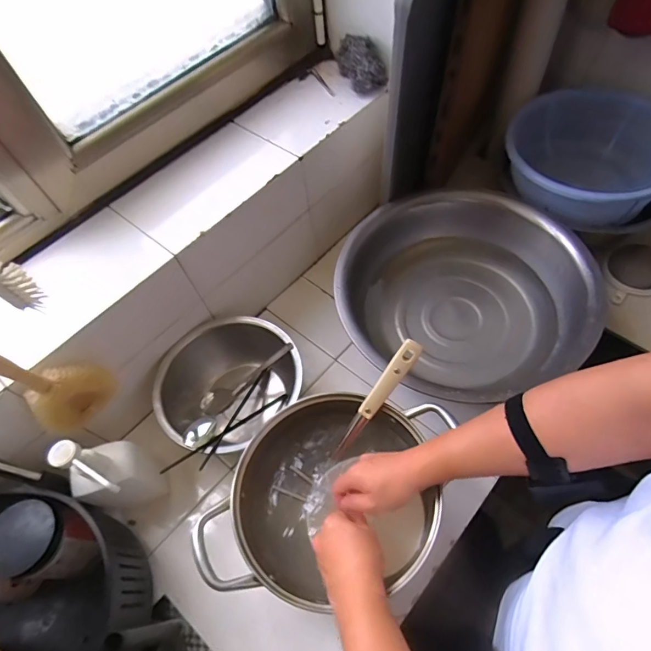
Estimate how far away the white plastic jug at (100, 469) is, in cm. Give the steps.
Opposite edges: (47, 463), (158, 466)
Real size ≈ 14.7 cm
Size in pixels = √((158 - 47)² + (466 - 463)²) = 111 px
Focal length ≈ 420 px
Depth = focal length · real size / size in pixels = 420 · 14.7 / 111 = 55.6 cm
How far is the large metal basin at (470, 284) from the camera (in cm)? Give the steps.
Opposite edges: (333, 296), (605, 296)
Real size ≈ 45.8 cm
Size in pixels = 605 - 333 = 272 px
Depth = focal length · real size / size in pixels = 420 · 45.8 / 272 = 70.7 cm
